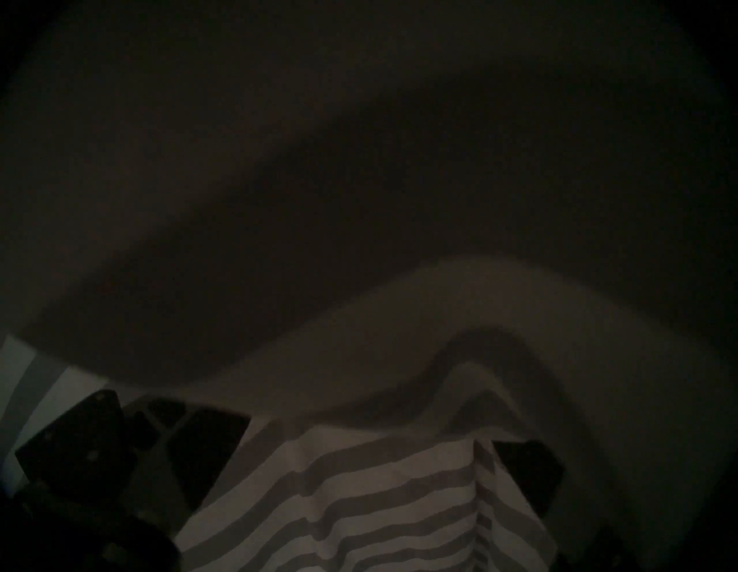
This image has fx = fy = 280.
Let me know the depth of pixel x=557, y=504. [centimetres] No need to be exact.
6 cm
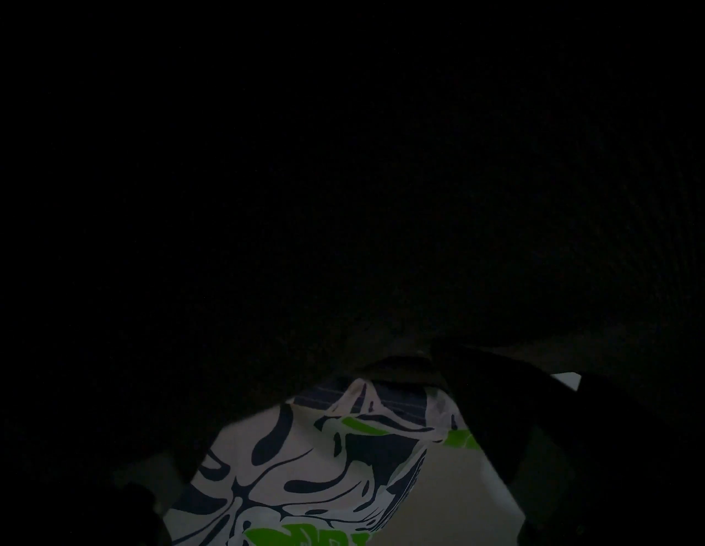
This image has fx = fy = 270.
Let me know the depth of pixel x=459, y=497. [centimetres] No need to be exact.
46 cm
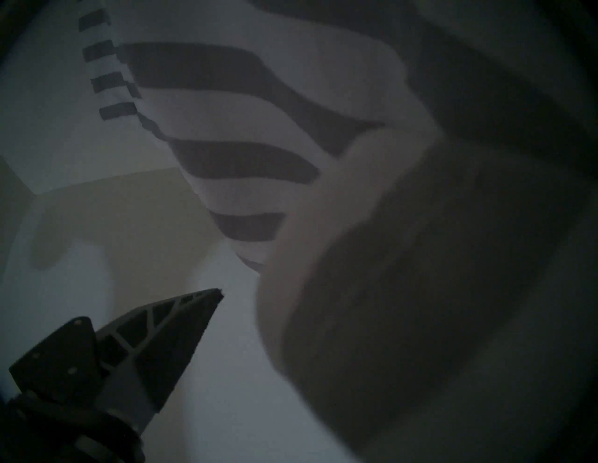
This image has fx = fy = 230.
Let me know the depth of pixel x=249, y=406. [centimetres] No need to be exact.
23 cm
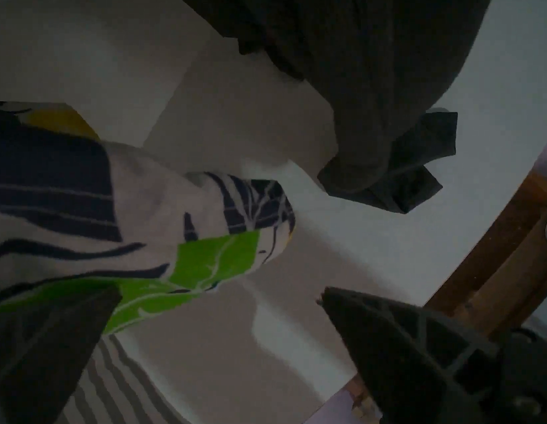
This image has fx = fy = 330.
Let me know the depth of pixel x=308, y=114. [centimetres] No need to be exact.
46 cm
